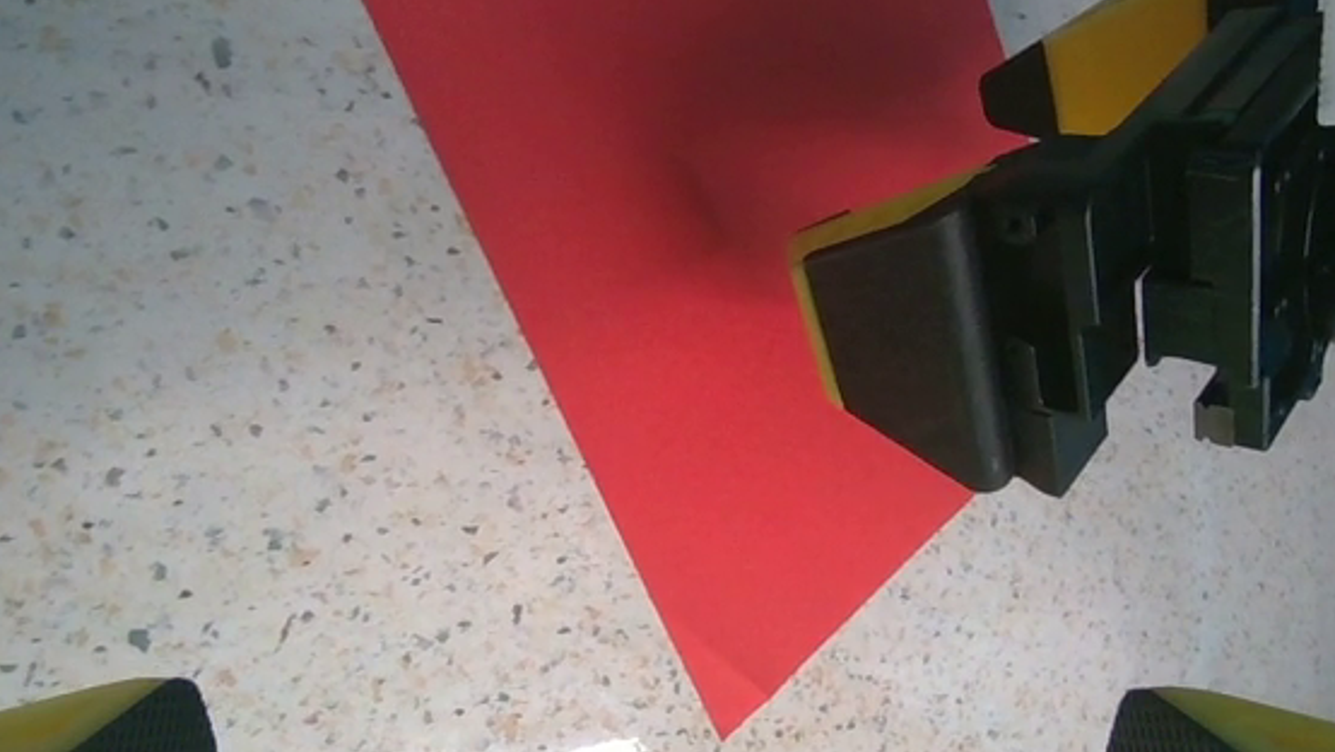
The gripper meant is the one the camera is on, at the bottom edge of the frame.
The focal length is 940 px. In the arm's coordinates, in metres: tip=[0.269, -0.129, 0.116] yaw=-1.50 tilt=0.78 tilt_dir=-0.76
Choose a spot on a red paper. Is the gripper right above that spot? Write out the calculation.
Red paper: at (661, 71)
Where the gripper would land: (333, 571)
Gap right in the image ≈ 0.076 m
Gap up in the image ≈ 0.113 m
Image right, in the arm's axes = (cos(yaw), sin(yaw)) = (cos(-1.50), sin(-1.50)) = (0.071, -0.997)
Image up, in the arm's axes = (-sin(yaw), cos(yaw)) = (0.997, 0.071)
Move = gap right × image right + gap up × image up = 0.076 × (0.071, -0.997) + 0.113 × (0.997, 0.071) = (0.118, -0.068) m
Goal = tip + move = (0.269, -0.129) + (0.118, -0.068) = (0.387, -0.197) m
Length of the move = √(0.118² + (-0.068)²) = 0.136 m
Lined up (within 0.02 m)? 0.136 ≥ 0.02, so no
